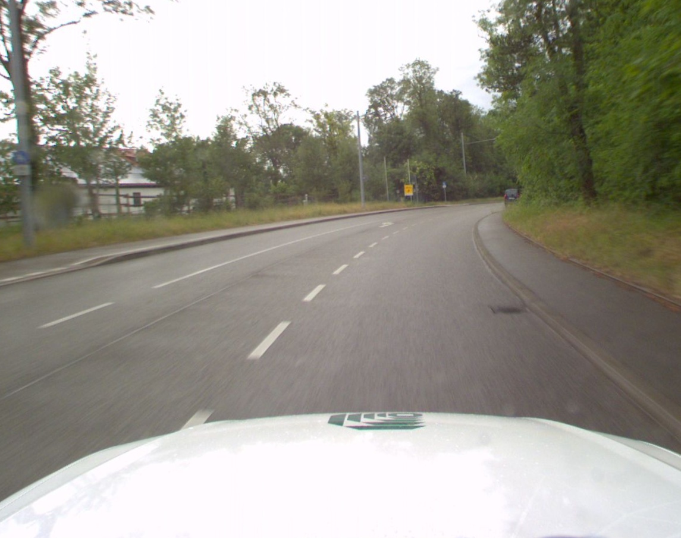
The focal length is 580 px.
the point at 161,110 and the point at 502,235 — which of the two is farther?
the point at 161,110

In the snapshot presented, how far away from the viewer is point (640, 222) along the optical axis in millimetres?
10190

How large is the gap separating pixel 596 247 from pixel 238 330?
6.80 m

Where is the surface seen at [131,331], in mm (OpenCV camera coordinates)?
(-2337, 661, 6785)

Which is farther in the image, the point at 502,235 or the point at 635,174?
the point at 502,235

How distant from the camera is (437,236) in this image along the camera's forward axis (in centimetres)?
2026

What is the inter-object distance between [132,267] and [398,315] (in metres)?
7.59

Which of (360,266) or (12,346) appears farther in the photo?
(360,266)

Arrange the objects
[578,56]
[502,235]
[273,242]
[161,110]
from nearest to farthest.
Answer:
[578,56], [502,235], [273,242], [161,110]

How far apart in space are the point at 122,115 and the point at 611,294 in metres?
27.4

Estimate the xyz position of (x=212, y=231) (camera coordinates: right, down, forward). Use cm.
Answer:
(-530, -163, 2453)

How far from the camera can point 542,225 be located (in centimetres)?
1532

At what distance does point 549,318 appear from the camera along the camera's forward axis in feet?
22.4

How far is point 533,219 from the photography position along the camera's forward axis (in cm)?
1709

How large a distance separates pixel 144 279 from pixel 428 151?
6891 centimetres

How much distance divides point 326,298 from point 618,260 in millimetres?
4488

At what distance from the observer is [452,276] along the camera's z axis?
10.7 m

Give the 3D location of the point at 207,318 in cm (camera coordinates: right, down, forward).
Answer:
(-162, 58, 739)

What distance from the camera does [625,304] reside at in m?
6.82

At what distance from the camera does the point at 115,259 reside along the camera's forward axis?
14.6 metres

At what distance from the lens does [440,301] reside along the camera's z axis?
8306mm

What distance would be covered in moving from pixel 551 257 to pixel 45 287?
31.1 ft

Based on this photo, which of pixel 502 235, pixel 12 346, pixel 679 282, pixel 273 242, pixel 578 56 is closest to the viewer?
pixel 12 346
